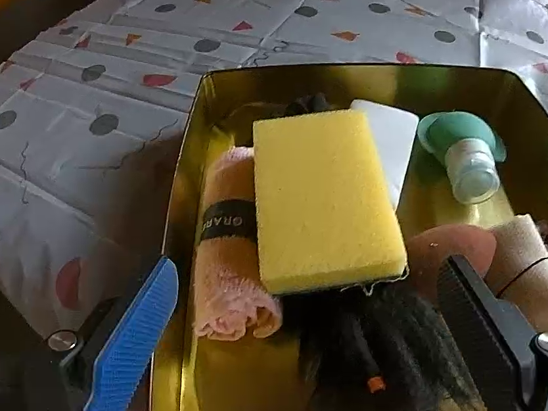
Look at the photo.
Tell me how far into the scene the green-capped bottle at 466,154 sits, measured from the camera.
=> About 26.7 centimeters
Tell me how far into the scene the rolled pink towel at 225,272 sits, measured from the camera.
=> About 19.8 centimeters
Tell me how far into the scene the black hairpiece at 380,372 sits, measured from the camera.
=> About 15.9 centimeters
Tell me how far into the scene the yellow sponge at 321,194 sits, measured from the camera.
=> About 20.3 centimeters
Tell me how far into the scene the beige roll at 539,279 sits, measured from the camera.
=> About 19.9 centimeters
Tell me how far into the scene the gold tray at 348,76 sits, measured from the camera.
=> About 32.9 centimeters
